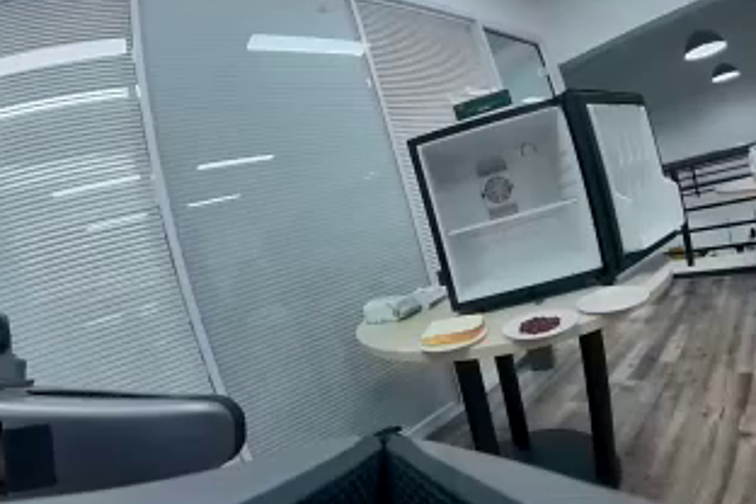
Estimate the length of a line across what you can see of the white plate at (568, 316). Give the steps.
Actual size ≈ 14.9 cm
Edge pixels: (502, 330), (574, 318)
Size in the image = √((574 - 502)² + (330 - 318)²) = 73 px
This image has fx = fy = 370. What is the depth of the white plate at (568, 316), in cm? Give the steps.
Distance from the camera = focal length · actual size / size in the image = 370 · 14.9 / 73 = 75.5 cm
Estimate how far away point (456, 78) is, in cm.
222.9
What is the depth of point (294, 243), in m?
1.50
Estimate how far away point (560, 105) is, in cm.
83.1
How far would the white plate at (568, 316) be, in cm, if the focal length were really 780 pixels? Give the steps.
Distance from the camera = focal length · actual size / size in the image = 780 · 14.9 / 73 = 159.2 cm
